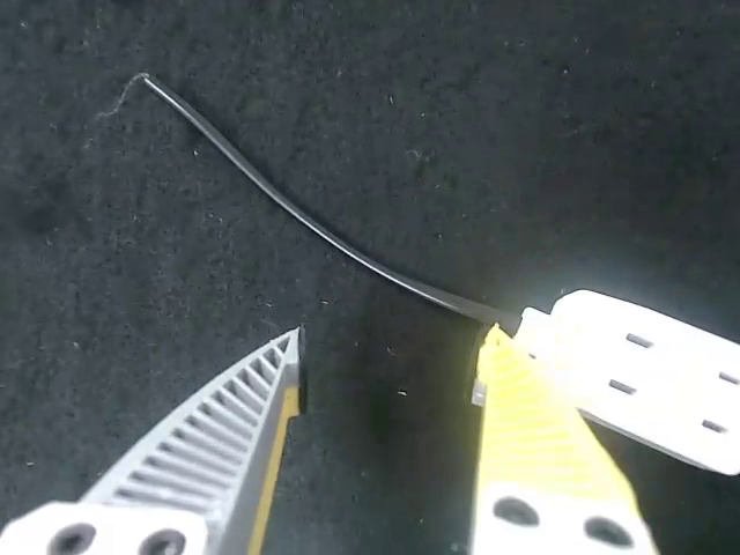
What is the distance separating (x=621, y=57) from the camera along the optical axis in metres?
0.156

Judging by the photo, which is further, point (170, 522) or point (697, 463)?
point (697, 463)

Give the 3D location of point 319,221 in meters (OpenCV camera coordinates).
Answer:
(-0.011, -0.014, 0.152)

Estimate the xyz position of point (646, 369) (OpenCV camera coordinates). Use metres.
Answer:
(0.066, 0.023, 0.121)

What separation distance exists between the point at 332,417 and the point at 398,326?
0.030 m

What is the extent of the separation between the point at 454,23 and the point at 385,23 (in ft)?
0.070

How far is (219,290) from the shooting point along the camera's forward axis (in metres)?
0.150

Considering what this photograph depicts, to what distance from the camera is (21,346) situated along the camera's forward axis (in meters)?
0.151

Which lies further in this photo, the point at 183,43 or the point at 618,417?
the point at 183,43

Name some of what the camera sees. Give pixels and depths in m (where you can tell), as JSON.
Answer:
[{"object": "thin black cord", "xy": [302, 213]}, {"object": "smooth white plastic outlet block", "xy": [648, 370], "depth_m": 0.121}]

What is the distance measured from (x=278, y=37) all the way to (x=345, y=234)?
6.7 cm

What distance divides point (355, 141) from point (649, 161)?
0.084 m

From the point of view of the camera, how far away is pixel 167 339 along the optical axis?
0.149 meters

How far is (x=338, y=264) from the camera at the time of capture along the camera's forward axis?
150 millimetres

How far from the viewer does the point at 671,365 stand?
0.395 feet

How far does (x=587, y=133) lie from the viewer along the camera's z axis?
0.152 metres

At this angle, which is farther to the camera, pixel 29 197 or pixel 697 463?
pixel 29 197

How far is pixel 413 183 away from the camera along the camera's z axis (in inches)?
6.02
